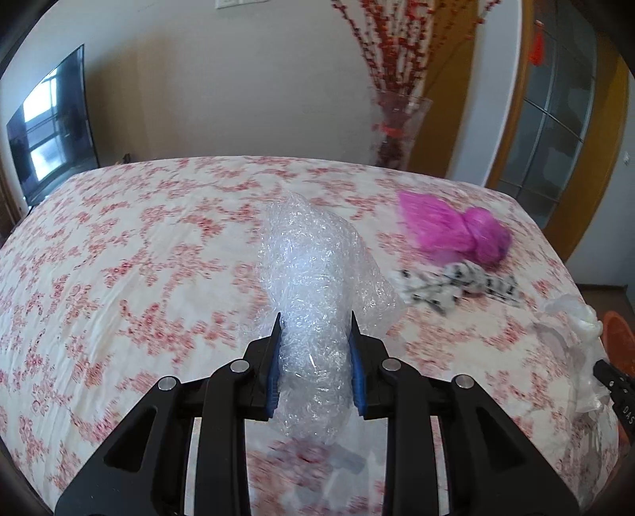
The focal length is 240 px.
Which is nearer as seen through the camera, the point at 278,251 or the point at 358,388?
the point at 358,388

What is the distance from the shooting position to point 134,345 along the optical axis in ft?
0.469

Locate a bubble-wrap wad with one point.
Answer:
[313,278]

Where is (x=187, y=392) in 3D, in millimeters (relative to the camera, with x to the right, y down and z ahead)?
(-44, 45, 66)

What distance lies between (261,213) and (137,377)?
215 mm

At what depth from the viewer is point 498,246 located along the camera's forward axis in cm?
21.4

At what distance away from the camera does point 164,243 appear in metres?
0.228

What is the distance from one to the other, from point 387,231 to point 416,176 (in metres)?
0.198

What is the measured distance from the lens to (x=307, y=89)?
0.640 m

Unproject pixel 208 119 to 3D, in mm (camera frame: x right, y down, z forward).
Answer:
(-388, -494, 710)

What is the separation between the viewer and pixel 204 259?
21.6 centimetres

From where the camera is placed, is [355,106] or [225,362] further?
[355,106]

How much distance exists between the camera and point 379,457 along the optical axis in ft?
0.353

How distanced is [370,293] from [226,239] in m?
0.167

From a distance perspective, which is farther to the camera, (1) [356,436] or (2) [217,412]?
(1) [356,436]

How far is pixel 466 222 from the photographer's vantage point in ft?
0.754

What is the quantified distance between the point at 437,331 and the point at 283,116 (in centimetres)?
77.8

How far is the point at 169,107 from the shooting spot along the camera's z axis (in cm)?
66.0
